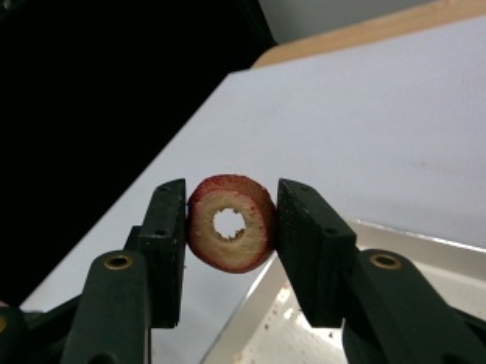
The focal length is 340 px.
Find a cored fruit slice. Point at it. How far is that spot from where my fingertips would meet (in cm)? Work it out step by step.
Where the fingertips would meet: pixel (229, 212), depth ≈ 11.2 cm
Cored fruit slice: pixel (237, 252), depth ≈ 8.6 cm
Ahead = object depth - fingertip depth = 8.6 - 11.2 = -2.6 cm
Right of the fingertips ≈ 0.0 cm
Down from the fingertips ≈ 0.8 cm
Distance = √(ahead² + right² + down²) = √((-2.6)² + 0.0² + 0.8²) = 2.7 cm
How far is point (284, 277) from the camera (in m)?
0.23
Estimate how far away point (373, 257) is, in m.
0.07
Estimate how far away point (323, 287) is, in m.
0.07
